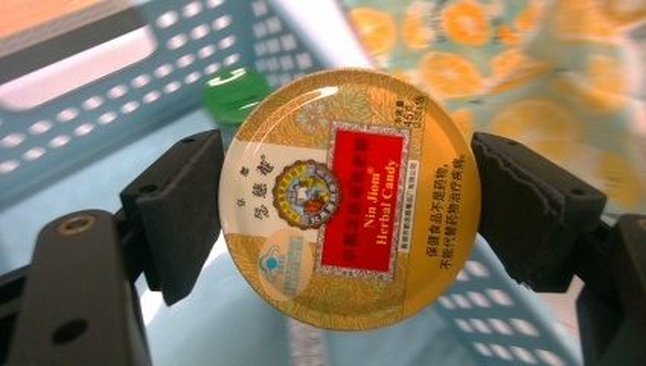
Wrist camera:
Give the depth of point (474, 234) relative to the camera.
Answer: ~7.8 centimetres
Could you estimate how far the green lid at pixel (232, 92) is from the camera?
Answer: ~18.3 centimetres
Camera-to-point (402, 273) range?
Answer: ~7.8 centimetres
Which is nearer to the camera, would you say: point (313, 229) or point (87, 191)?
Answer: point (313, 229)
